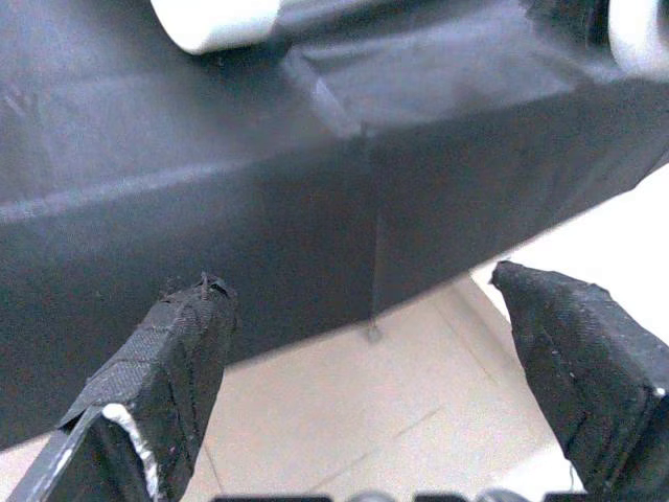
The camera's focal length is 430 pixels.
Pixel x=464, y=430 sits 82.6 centimeters from the camera.
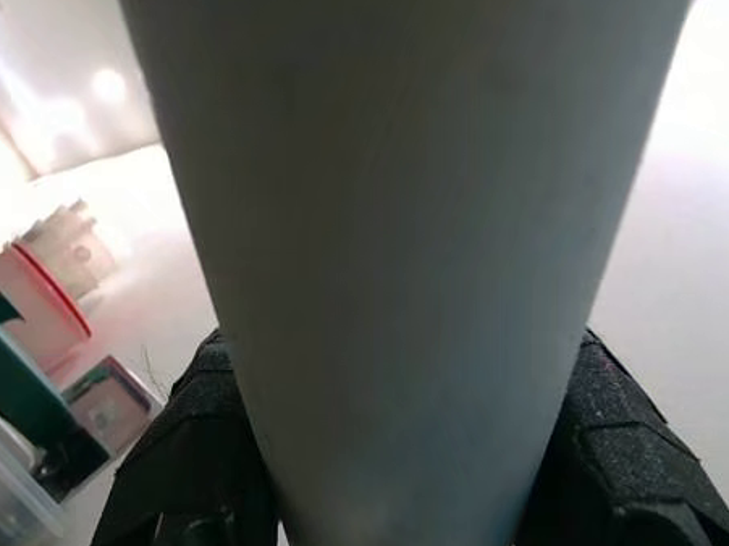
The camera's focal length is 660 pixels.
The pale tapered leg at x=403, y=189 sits 5.2 centimeters from the camera.
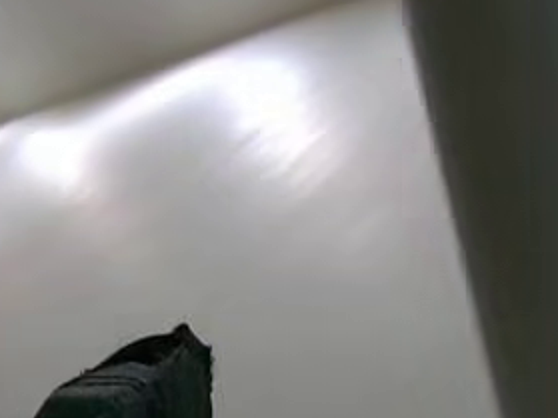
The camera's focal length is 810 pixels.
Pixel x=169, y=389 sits 8.9 centimeters from the camera.
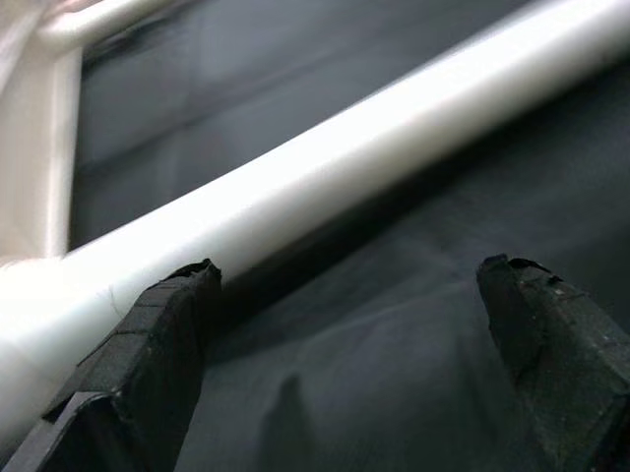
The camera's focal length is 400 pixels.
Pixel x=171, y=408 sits 7.4 centimeters from the camera.
